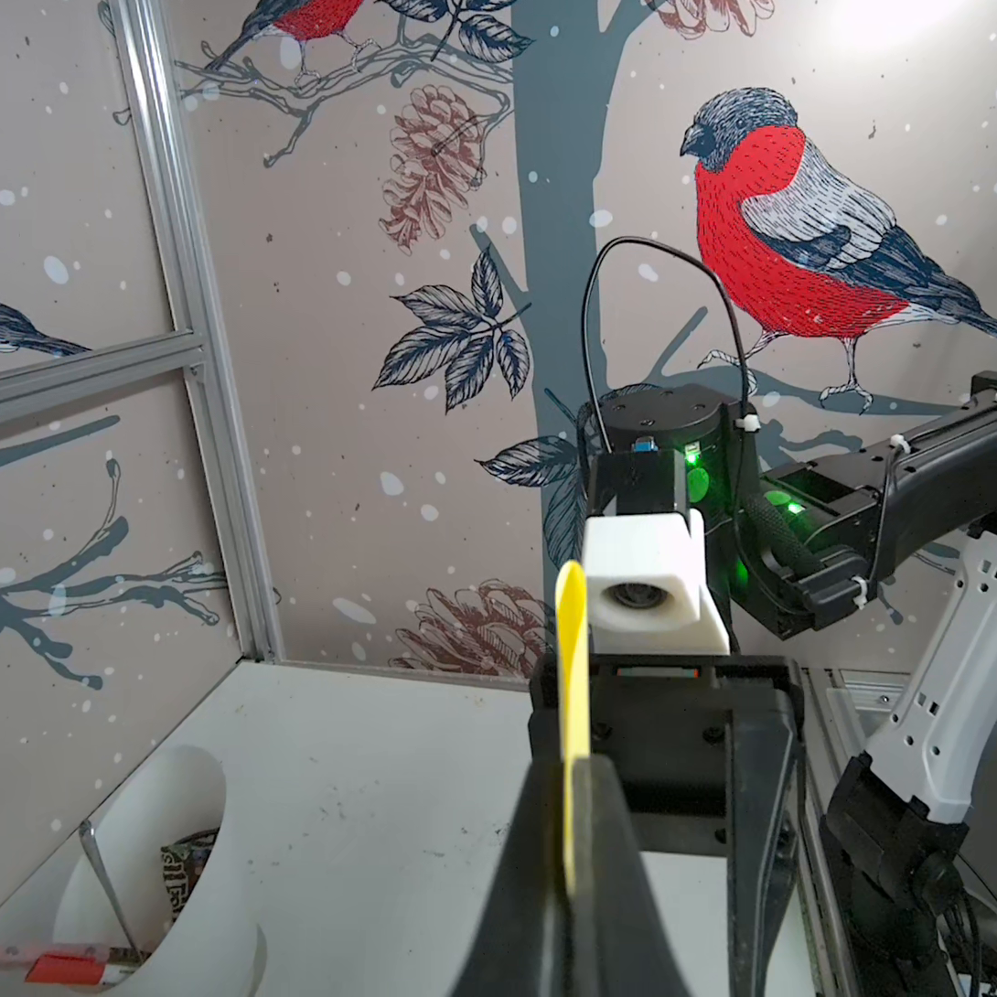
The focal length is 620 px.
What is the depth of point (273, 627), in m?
0.91
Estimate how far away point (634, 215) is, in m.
0.68
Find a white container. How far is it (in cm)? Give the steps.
Pixel: (167, 804)
Endpoints: (111, 880), (243, 868)
Apparent size = sqrt((243 - 111)^2 + (880 - 868)^2) = 133 px
Actual size: about 10.1 cm
Depth = focal length * actual size / apparent size = 620 * 10.1 / 133 = 47.1 cm
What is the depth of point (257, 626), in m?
0.90
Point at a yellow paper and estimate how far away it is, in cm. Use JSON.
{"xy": [576, 610], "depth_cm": 11.1}
